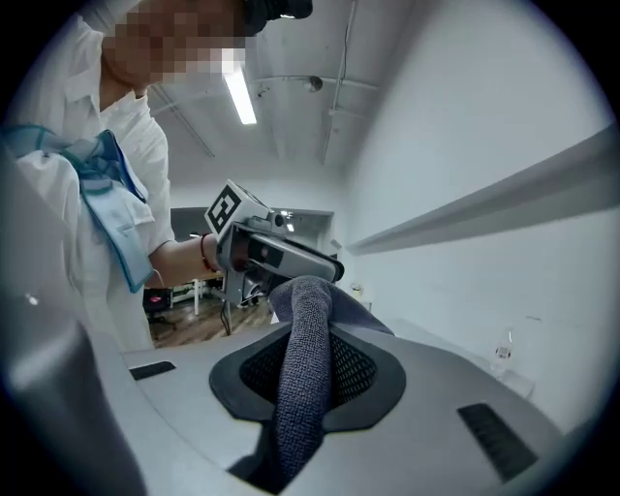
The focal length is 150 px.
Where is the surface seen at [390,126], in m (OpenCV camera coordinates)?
(0.743, -1.172, 1.027)

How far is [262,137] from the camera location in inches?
79.80

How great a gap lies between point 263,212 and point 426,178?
1.01m

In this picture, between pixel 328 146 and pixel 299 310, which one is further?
pixel 328 146

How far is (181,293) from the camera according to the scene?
355.0cm

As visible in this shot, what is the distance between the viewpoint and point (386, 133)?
1.13 metres

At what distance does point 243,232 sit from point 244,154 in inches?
126.49

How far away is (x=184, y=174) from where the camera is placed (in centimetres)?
222.8

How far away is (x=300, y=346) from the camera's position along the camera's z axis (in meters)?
0.07

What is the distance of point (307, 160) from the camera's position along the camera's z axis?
2605mm

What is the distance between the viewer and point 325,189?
2.61 meters

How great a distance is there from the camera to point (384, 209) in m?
1.25

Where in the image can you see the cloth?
(304, 387)

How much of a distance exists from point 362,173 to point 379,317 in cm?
179.4

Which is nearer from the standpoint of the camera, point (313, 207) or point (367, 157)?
point (367, 157)

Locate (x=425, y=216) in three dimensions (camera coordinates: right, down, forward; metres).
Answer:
(0.725, -0.218, 0.780)

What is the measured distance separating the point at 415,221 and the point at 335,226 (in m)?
1.73
